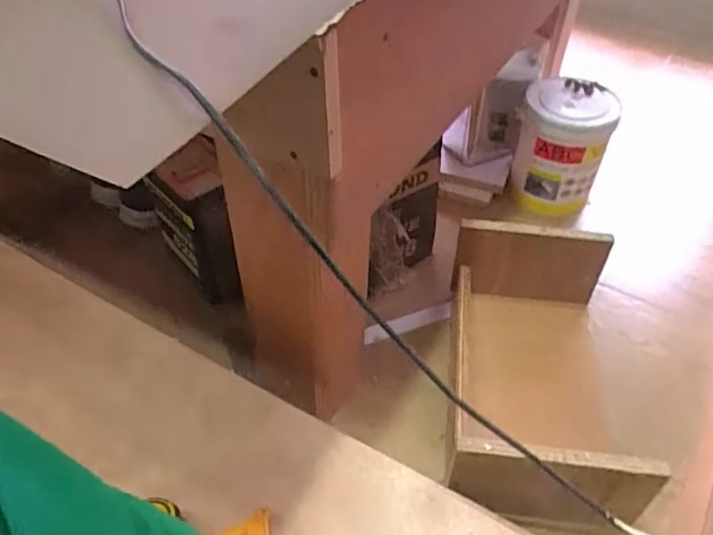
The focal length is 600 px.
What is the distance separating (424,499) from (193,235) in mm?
567

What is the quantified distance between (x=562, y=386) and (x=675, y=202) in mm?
1084

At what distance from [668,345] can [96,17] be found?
3.118 ft

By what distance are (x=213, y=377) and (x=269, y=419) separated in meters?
0.10

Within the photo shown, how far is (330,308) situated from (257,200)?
0.809 ft

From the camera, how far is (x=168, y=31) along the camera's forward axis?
0.50 meters

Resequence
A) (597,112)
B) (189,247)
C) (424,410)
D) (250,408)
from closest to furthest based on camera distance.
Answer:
(250,408) < (424,410) < (189,247) < (597,112)

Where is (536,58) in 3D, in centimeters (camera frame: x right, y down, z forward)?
(38.0, -44.1, 126.1)

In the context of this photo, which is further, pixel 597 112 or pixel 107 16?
pixel 597 112

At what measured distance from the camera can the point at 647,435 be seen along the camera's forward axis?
0.90 m

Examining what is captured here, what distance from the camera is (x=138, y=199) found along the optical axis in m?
1.15

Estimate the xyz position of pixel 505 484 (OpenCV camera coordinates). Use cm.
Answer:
(18.1, 26.5, 72.7)

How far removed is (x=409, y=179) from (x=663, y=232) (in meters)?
1.12

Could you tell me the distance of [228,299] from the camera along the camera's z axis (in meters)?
1.07

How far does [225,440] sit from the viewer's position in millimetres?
723

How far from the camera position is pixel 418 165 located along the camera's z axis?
3.335 ft

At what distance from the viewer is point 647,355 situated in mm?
981

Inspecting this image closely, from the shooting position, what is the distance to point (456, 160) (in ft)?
4.59

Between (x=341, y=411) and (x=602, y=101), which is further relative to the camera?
(x=602, y=101)

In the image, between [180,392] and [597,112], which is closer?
[180,392]

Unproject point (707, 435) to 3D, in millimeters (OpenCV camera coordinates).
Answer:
(506, 242, 861)

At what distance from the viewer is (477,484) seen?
0.74 metres

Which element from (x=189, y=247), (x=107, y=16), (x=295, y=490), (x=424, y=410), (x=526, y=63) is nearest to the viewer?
(x=107, y=16)
